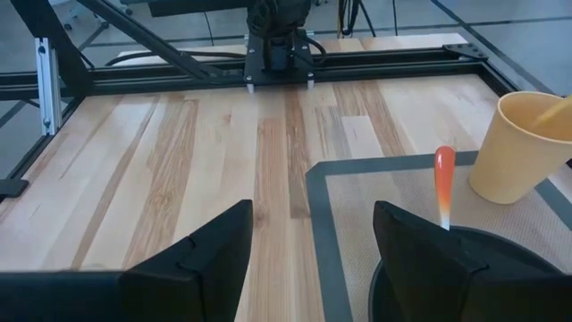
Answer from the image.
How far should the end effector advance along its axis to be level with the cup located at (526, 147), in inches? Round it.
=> 6
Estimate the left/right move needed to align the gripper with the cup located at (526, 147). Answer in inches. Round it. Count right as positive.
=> 8
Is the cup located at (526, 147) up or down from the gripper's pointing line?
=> down
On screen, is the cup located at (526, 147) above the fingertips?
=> yes
